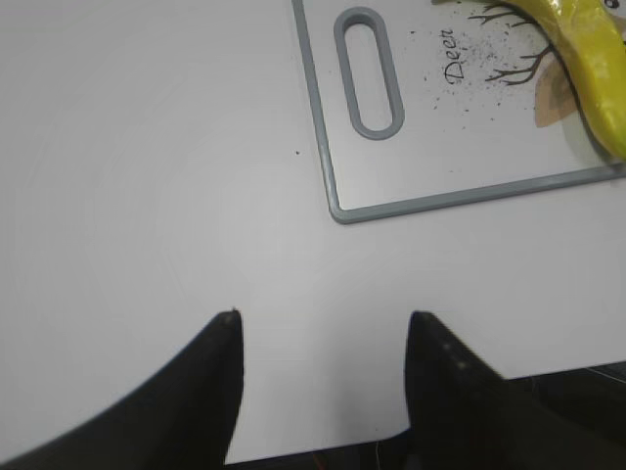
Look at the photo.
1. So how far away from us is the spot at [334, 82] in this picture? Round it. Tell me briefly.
14 in from the camera.
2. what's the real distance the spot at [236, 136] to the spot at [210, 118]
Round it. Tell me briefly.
Best guess: 1 in.
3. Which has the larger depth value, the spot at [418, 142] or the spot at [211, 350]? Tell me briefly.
The spot at [418, 142] is more distant.
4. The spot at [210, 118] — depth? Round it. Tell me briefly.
It's 14 in away.
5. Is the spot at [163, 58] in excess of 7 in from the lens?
Yes.
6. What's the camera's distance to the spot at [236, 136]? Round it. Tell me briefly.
14 in.
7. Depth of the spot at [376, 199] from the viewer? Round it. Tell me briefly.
The camera is 13 in from the spot at [376, 199].
